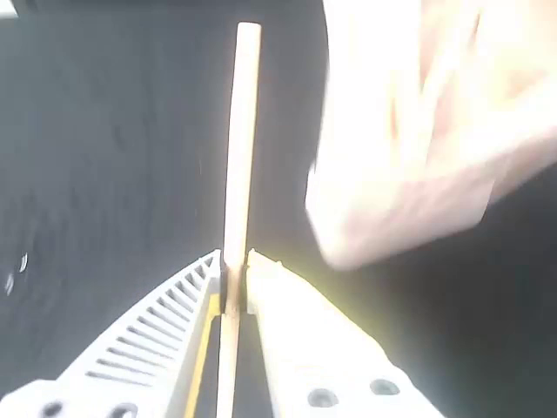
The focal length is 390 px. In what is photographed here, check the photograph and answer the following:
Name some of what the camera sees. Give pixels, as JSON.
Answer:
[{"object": "single chopstick", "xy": [239, 131]}]

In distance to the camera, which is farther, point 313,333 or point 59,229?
point 59,229

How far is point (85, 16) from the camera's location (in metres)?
0.424

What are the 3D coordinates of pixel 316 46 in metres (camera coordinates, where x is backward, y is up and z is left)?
(-0.399, 0.158, -0.048)

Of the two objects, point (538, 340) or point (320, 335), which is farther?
point (538, 340)

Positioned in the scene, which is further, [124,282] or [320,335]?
[124,282]

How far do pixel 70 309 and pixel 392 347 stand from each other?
0.810ft

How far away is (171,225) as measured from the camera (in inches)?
13.16

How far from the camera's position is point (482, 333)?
0.302m

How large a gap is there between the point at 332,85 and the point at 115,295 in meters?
0.270

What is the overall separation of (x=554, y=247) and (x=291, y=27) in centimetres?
31.4

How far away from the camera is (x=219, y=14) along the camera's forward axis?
0.419m

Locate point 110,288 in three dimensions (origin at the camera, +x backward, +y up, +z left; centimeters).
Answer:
(-31.3, -6.7, 12.4)

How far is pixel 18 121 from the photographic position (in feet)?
1.234

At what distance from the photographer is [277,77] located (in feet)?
1.271

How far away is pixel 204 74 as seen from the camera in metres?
0.391

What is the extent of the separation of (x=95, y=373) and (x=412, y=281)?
0.282m

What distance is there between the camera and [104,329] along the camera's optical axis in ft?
0.987
